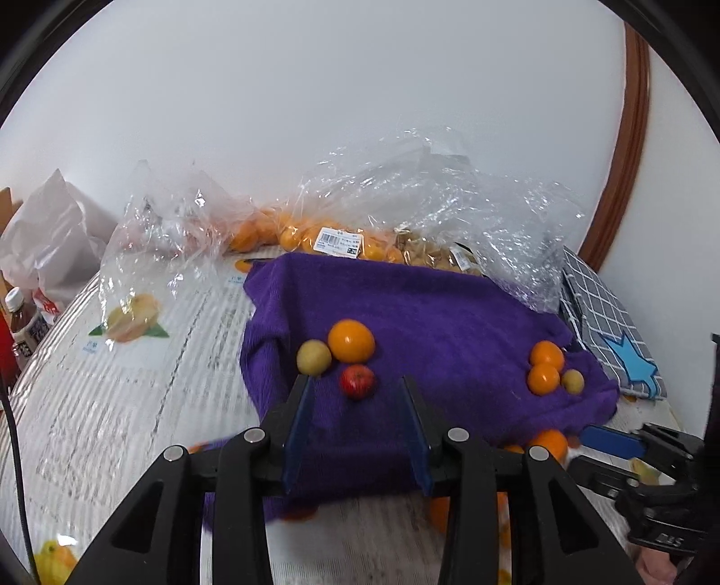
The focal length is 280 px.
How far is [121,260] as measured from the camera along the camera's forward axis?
192 mm

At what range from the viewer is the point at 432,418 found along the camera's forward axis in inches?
3.31

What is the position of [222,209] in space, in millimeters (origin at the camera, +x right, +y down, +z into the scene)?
(-164, -126, 294)

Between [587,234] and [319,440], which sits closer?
[319,440]

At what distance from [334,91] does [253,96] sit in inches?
4.72

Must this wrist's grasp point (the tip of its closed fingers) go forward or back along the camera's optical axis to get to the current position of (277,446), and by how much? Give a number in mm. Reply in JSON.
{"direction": "back", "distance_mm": 59}

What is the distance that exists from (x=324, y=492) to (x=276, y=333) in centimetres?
9.9

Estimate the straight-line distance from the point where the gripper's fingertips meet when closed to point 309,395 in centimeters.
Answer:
3.2

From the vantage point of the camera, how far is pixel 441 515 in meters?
0.119

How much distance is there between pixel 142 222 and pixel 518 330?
455 millimetres

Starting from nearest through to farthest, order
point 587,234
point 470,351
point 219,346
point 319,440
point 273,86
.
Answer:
point 319,440
point 219,346
point 470,351
point 273,86
point 587,234

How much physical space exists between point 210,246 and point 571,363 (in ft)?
1.424

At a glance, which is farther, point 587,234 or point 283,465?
point 587,234

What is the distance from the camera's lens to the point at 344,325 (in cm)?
20.1

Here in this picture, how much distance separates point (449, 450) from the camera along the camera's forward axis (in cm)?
7.1

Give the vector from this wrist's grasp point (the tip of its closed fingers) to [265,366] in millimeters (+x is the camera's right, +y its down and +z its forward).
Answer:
(-53, -3, 22)

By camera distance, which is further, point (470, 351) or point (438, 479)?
point (470, 351)

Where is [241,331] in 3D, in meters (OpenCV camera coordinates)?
(-0.097, 0.016, 0.220)

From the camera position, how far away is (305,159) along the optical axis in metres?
0.368

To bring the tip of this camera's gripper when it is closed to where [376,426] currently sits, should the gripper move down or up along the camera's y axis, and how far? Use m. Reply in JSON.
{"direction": "down", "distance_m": 0.040}

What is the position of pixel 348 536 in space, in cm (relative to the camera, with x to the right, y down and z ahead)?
(-0.4, 11.7, 10.9)

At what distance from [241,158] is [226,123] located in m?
0.067

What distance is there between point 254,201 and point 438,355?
35.1 cm

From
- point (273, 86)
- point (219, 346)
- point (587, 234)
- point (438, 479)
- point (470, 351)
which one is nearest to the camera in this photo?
point (438, 479)

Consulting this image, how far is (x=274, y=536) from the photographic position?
0.100 m

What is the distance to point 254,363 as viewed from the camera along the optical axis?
15.6 cm

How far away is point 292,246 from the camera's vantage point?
1.171ft
